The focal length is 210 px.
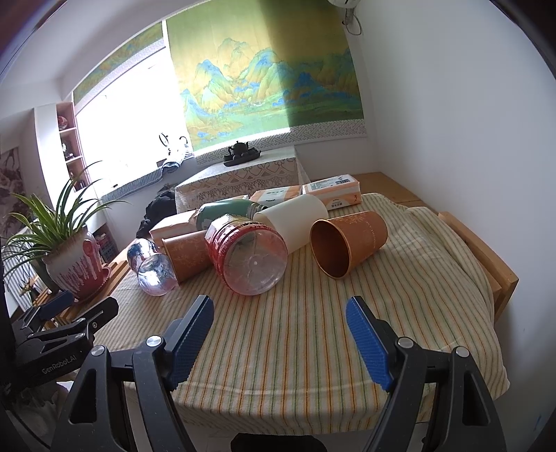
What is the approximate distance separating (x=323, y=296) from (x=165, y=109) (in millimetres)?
2425

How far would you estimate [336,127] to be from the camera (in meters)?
1.51

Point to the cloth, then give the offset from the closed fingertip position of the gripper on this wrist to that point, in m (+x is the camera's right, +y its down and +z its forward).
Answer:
(313, 341), offset (0.032, 0.059, 0.056)

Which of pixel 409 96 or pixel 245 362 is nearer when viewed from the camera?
pixel 245 362

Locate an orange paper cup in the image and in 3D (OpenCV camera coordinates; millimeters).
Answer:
(188, 254), at (-130, 20, 287)

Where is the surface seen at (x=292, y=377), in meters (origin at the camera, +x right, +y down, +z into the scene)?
(0.012, 0.117, 0.156)

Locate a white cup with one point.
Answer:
[295, 219]

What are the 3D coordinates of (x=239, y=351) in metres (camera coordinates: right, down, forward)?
(-0.039, 0.110, 0.190)

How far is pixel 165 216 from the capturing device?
52.57 inches

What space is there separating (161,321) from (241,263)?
14.4 centimetres

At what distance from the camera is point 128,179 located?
1.90 m

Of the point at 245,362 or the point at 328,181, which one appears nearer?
the point at 245,362

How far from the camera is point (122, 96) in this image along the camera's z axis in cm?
158.0

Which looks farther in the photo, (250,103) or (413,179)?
(250,103)

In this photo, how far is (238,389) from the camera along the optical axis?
15.2 centimetres

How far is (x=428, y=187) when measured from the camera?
96.7 cm

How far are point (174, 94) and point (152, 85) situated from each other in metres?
0.64

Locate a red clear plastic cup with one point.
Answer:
[248,252]

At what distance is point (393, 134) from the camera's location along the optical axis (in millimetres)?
1209

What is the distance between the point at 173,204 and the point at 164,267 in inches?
47.77

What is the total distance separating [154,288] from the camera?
0.28 meters
